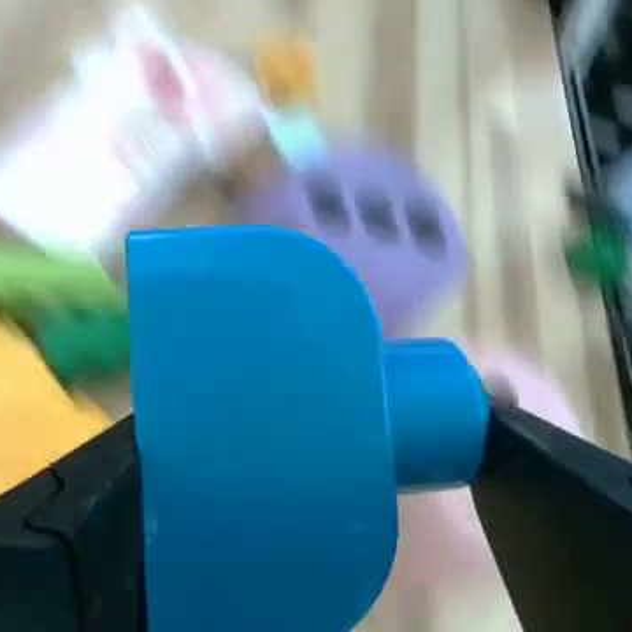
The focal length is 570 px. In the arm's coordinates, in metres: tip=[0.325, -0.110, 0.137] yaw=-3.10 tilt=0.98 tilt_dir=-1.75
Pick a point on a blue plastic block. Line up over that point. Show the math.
Blue plastic block: at (262, 430)
Going straight down, the gripper lands at: (326, 420)
Error right in the picture ≈ -0.019 m
Error up in the picture ≈ -0.014 m
Picture right, in the arm's axes = (cos(yaw), sin(yaw)) = (cos(-3.10), sin(-3.10)) = (-0.999, -0.042)
Picture up, in the arm's axes = (-sin(yaw), cos(yaw)) = (0.042, -0.999)
Move = error right × picture right + error up × picture up = -0.019 × (-0.999, -0.042) + (-0.014) × (0.042, -0.999) = (0.018, 0.015) m
New position = tip + move = (0.325, -0.110) + (0.018, 0.015) = (0.343, -0.095) m
Distance to move = √(0.018² + 0.015²) = 0.023 m
Lined up already (within 0.02 m)? 0.023 ≥ 0.02, so no
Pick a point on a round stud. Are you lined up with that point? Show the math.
Round stud: at (438, 413)
Going straight down, the gripper lands at: (326, 420)
Error right in the picture ≈ 0.009 m
Error up in the picture ≈ -0.009 m
Picture right, in the arm's axes = (cos(yaw), sin(yaw)) = (cos(-3.10), sin(-3.10)) = (-0.999, -0.042)
Picture up, in the arm's axes = (-sin(yaw), cos(yaw)) = (0.042, -0.999)
Move = error right × picture right + error up × picture up = 0.009 × (-0.999, -0.042) + (-0.009) × (0.042, -0.999) = (-0.009, 0.009) m
New position = tip + move = (0.325, -0.110) + (-0.009, 0.009) = (0.316, -0.101) m
Distance to move = √((-0.009)² + 0.009²) = 0.013 m
Lined up (within 0.02 m)? 0.013 < 0.02, so yes
